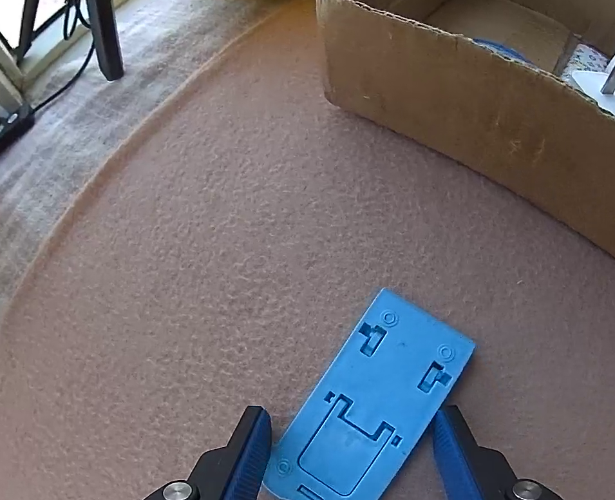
how far is it point (x=526, y=346) to point (x=461, y=337)
In cm, please. Round it. -> Around 3 cm.
Estimate the real-world distance between point (x=49, y=308) and point (x=330, y=194). In cm, please. Round it. -> Roughly 14 cm.
Roughly how far is point (x=467, y=107) from point (x=349, y=417) in the actual scene, in cm? Round it. -> Just about 11 cm.
